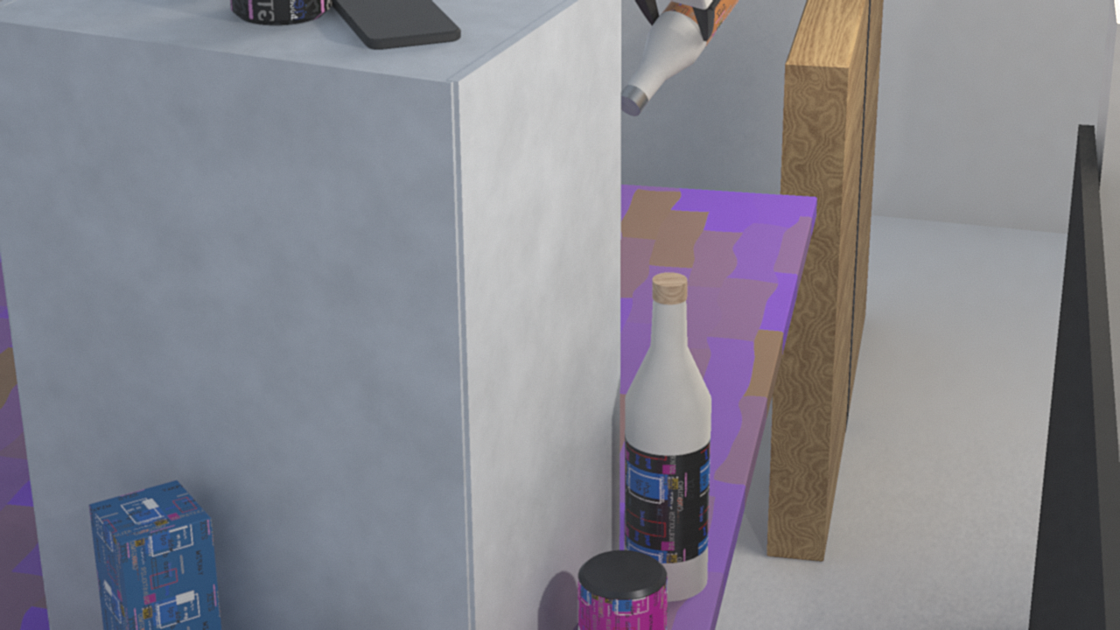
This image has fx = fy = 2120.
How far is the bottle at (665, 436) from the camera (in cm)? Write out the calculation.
True size ≈ 7.4 cm
Edge pixels: (625, 436), (710, 436)
Size in the image = 710 − 625 = 85 px
Distance = focal length × true size / size in the image = 2120 × 7.4 / 85 = 184.6 cm
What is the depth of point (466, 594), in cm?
165.0
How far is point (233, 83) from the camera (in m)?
1.55
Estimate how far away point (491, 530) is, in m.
1.66
